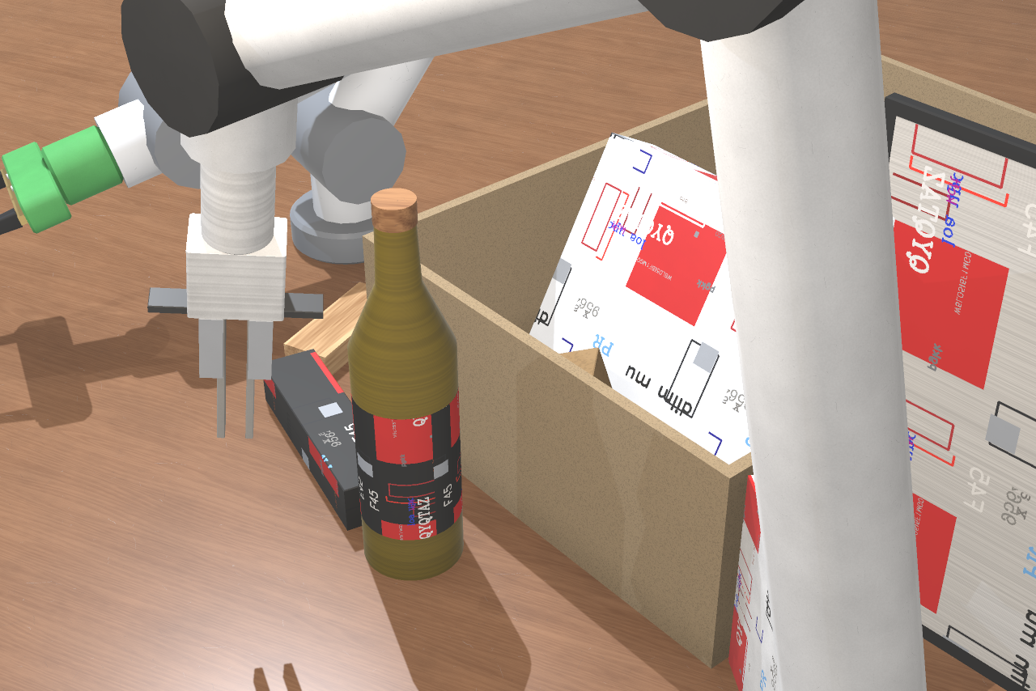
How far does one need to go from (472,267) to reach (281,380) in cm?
18.8

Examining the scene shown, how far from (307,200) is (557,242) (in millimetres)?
316

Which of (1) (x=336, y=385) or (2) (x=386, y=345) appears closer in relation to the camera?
(2) (x=386, y=345)

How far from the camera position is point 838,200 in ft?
1.839

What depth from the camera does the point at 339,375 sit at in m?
1.329

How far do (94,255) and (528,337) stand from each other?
2.022 feet

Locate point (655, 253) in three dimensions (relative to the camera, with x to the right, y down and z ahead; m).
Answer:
(0.112, -0.075, 1.218)

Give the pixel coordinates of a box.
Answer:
[318, 427]

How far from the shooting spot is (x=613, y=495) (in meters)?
1.051

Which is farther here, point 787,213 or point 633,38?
point 633,38

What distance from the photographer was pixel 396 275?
38.85 inches

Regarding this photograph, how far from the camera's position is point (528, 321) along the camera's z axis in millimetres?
1358

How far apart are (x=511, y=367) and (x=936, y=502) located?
1.089 feet

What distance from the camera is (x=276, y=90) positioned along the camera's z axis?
798mm

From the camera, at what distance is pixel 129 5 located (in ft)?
2.599

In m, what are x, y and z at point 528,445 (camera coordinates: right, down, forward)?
(0.008, 0.075, 1.114)

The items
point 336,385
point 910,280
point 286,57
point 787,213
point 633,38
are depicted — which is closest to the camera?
point 787,213

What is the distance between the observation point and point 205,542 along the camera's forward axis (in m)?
1.146
